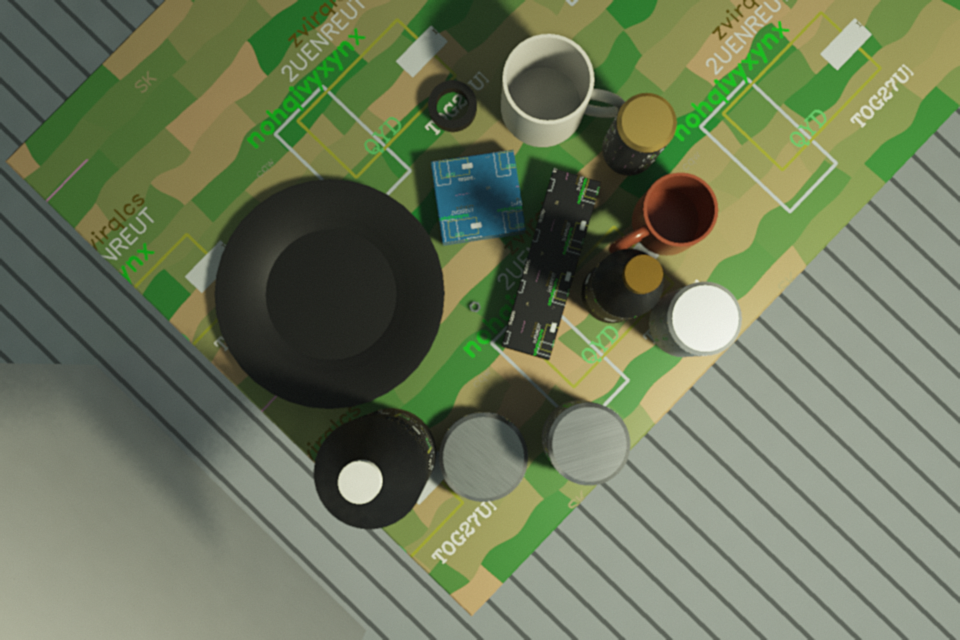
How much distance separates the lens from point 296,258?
1.165 m

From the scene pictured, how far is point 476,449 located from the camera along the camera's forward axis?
1126 millimetres

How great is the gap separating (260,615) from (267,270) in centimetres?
69.1

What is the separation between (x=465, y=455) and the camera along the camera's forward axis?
1126mm

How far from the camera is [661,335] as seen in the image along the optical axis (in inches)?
43.36

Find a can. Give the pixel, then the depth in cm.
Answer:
(696,320), 104.4 cm

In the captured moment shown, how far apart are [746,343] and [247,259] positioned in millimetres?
1162

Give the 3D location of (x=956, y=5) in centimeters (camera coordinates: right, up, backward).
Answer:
(47.5, 31.4, -118.0)

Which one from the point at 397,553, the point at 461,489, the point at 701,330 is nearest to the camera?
the point at 701,330

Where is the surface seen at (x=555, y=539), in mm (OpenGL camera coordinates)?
(132, -384, -2068)

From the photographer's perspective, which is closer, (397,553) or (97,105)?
(97,105)

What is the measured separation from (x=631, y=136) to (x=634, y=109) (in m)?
0.024

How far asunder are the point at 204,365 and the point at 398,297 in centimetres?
100.8

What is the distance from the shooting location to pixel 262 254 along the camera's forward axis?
3.808 feet

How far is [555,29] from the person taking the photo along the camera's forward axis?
1179mm

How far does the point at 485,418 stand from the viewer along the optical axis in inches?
44.39

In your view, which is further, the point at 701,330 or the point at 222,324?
the point at 222,324

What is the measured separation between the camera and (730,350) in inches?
81.97

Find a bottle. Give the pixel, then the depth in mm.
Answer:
(375, 468), 854 mm
